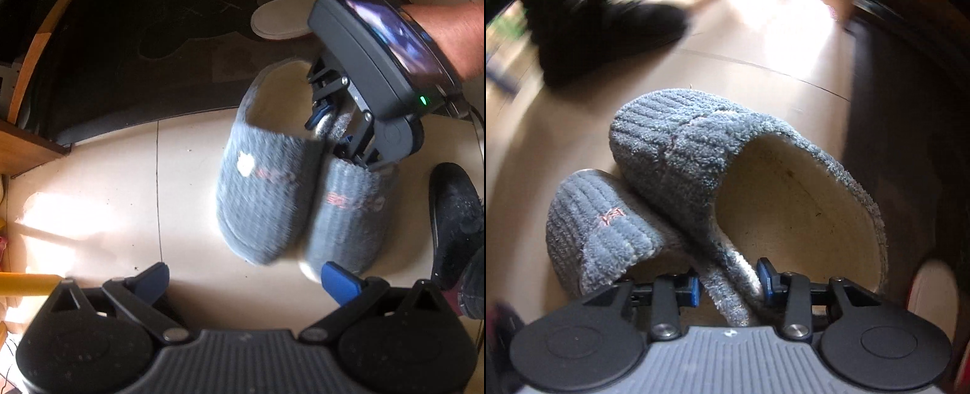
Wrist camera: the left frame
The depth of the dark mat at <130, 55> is 13.8 inches.
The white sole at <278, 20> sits 12.2 inches from the camera.
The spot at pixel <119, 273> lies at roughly 12.4 inches from the camera.
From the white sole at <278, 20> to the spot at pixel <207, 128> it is 9.1 inches.
